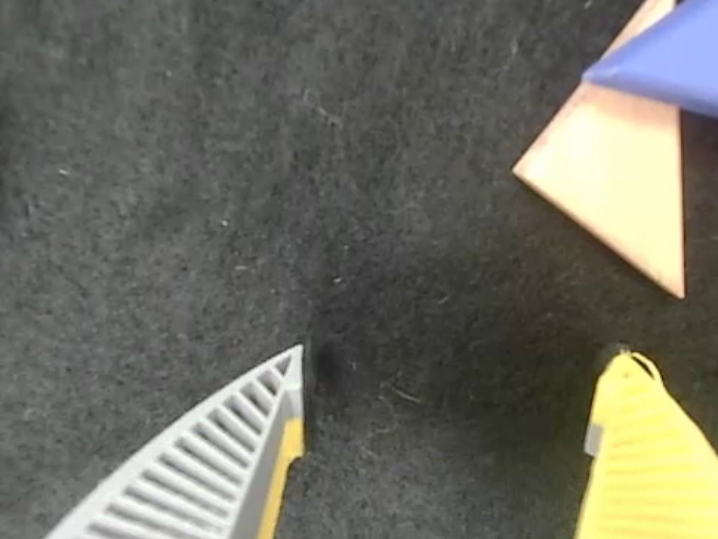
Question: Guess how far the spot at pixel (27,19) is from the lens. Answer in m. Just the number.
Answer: 0.113

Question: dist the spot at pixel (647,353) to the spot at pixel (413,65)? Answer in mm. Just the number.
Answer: 69

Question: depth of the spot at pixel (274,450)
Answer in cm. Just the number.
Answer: 10.4

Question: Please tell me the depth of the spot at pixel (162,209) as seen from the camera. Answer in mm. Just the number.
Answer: 122

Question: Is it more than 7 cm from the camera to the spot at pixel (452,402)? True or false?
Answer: true

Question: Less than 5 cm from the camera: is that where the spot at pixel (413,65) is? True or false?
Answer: false

